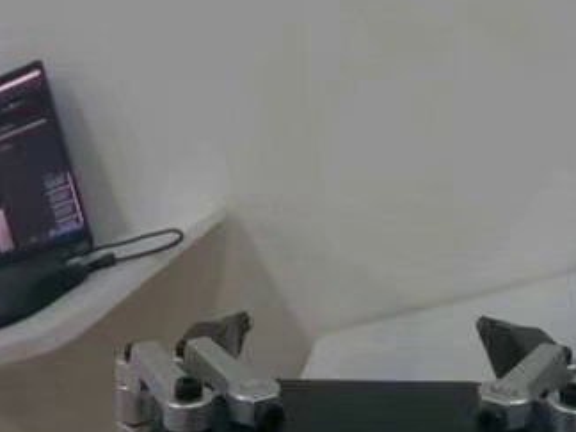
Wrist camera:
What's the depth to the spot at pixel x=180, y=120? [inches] 31.8 in.
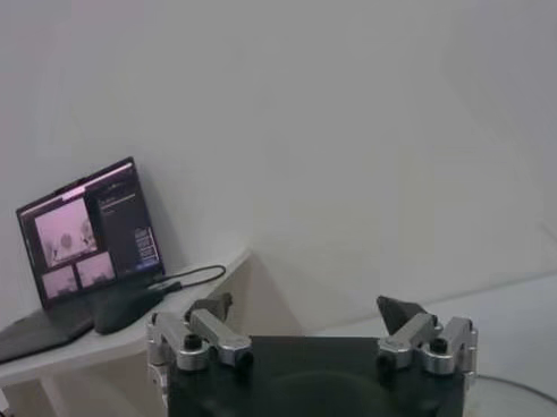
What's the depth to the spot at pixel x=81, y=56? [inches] 32.9 in.
